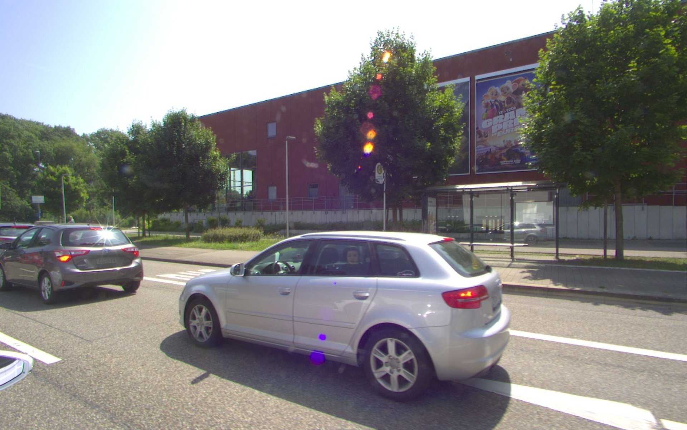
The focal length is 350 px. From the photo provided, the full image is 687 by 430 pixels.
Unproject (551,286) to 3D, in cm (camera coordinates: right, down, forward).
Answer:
(457, 138, 775)

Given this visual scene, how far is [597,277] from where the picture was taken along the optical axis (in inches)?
341

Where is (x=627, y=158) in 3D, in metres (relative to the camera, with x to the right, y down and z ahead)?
(7.97, -1.70, 9.89)

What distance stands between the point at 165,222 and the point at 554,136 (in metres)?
35.3

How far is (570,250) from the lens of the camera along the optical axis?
14.8m

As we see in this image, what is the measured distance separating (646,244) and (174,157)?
2527 cm

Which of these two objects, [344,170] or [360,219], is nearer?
[344,170]

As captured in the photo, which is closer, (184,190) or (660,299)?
(660,299)

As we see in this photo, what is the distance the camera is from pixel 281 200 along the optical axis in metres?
33.1

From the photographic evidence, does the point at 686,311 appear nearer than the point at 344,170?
Yes

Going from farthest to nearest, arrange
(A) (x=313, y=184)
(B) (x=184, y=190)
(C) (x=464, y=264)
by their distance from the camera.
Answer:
(A) (x=313, y=184)
(B) (x=184, y=190)
(C) (x=464, y=264)

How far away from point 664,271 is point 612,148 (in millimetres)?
3350

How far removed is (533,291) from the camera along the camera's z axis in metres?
7.71

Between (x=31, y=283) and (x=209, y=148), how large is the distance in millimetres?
16952

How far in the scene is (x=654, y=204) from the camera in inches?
751

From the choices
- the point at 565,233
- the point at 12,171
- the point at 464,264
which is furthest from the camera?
the point at 12,171

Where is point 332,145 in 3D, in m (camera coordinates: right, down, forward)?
(-0.43, -2.79, 13.44)

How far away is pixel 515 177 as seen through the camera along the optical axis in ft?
74.2

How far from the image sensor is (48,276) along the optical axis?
6.74 metres

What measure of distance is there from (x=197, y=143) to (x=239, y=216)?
1263cm

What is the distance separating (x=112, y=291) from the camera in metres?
7.84

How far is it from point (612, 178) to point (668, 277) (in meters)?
2.89

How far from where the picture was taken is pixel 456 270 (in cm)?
302
